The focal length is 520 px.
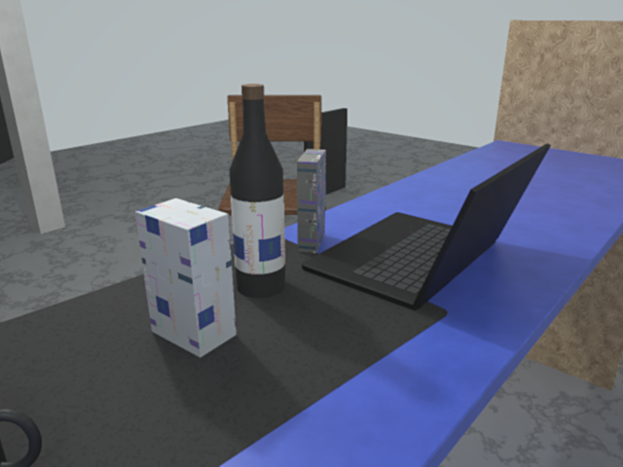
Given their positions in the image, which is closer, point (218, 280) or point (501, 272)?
point (218, 280)

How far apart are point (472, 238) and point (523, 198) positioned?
499 millimetres

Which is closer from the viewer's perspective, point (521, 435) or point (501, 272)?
point (501, 272)

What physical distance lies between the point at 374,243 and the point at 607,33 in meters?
1.077

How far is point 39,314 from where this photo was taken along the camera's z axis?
723mm

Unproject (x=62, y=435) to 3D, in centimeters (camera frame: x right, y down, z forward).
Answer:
(-24.7, 20.1, 51.5)

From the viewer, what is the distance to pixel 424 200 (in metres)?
1.171

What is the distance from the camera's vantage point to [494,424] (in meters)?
1.606

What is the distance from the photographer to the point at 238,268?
0.761m

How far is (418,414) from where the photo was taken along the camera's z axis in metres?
0.541

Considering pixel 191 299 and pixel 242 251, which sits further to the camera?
pixel 242 251

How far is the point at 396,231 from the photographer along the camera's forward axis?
97.3 cm

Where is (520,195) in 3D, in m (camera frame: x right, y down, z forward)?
(0.356, -0.066, 0.878)

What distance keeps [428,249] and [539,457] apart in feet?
3.177

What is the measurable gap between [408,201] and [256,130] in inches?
22.05

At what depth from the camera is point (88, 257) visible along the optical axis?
272.8 cm

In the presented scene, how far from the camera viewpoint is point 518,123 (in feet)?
5.546
